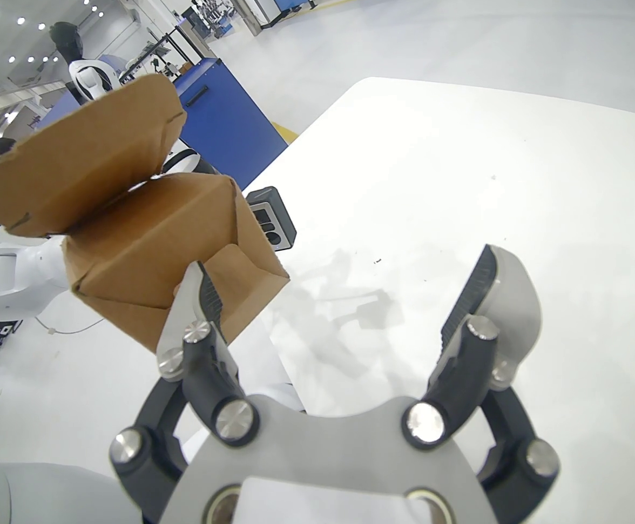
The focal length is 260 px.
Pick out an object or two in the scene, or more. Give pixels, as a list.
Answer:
- half-folded carton (136, 243)

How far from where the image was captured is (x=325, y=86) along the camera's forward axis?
237.8 centimetres

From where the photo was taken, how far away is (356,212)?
1.517ft

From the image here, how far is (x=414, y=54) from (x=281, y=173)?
2.069 m

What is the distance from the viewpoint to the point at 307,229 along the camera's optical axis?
19.78 inches

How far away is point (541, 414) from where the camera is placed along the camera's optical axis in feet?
0.754

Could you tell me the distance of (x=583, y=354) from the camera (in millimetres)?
232

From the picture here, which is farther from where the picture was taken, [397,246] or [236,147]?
[236,147]

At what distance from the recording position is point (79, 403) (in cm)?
186.2

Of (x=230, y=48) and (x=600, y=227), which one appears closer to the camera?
(x=600, y=227)

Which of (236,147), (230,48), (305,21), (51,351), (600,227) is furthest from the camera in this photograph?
(230,48)

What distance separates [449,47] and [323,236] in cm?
218.4

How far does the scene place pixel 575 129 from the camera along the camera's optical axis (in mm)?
329

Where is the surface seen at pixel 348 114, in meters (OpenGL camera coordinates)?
(0.083, 0.381, -0.633)

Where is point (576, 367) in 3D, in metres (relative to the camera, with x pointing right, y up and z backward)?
(0.246, -0.101, -0.231)

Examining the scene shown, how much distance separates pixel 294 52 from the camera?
3427 mm

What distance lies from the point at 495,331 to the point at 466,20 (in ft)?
9.135

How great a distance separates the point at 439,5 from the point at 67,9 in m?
6.518
